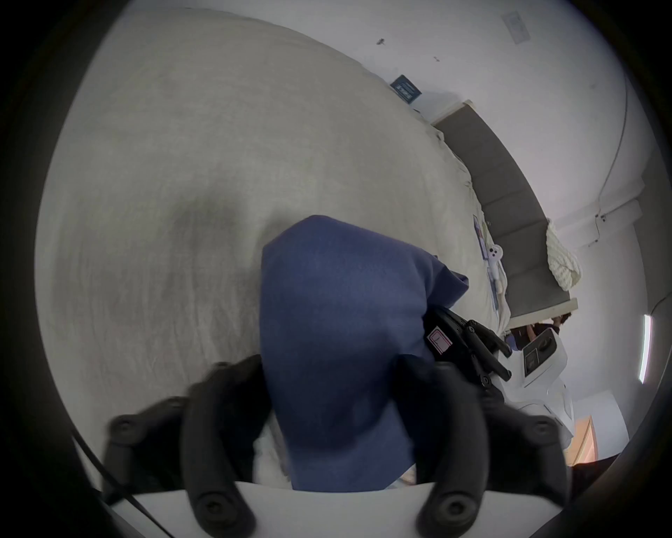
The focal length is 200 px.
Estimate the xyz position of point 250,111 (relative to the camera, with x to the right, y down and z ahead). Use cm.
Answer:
(-7.6, -13.9, 12.7)

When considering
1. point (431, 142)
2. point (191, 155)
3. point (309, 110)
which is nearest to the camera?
point (191, 155)

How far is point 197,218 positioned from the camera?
0.09 meters

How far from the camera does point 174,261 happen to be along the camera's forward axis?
7.7 cm

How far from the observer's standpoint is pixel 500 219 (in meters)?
0.63

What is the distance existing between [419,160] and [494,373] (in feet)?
1.39

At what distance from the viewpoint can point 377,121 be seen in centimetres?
30.2

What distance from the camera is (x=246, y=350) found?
0.09 metres

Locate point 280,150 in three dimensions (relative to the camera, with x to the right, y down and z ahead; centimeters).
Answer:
(-4.6, -9.7, 13.8)

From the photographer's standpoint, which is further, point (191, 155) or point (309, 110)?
point (309, 110)

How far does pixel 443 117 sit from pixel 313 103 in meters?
1.16

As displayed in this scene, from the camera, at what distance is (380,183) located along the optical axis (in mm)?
223

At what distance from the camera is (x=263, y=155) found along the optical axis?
12.7 cm

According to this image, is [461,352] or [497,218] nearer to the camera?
[461,352]

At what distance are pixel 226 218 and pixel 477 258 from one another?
593 millimetres

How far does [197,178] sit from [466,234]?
1.802 feet

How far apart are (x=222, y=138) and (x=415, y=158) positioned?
15.18 inches

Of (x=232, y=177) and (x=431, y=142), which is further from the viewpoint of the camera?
(x=431, y=142)

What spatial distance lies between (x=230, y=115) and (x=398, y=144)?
319 millimetres

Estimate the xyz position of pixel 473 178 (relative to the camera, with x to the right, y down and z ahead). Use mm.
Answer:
(642, -427, 724)

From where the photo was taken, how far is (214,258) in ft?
0.30

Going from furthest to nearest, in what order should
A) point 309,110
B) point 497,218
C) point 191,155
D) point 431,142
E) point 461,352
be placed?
point 497,218
point 431,142
point 309,110
point 461,352
point 191,155

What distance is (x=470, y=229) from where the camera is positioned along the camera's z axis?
495mm
